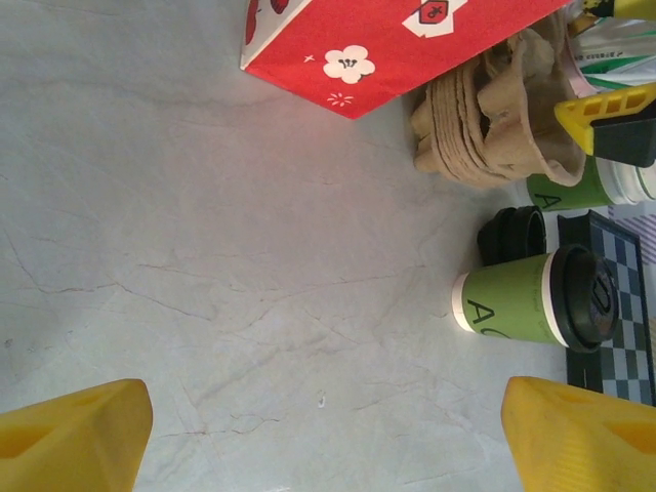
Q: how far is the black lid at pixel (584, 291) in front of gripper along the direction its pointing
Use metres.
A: 0.188m ahead.
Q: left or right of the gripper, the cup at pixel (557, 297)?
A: Looks like right.
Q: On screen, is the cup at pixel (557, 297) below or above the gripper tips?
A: The cup at pixel (557, 297) appears above the gripper tips in the shot.
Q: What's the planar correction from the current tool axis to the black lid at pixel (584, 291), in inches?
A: Move the gripper 7.8in right and 3.5in down.
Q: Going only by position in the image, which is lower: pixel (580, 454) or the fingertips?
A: In the image, pixel (580, 454) appears lower than the fingertips.
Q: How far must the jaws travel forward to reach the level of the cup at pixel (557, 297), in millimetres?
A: Close to 189mm.
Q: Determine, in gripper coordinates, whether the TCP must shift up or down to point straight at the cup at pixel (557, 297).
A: It's down.
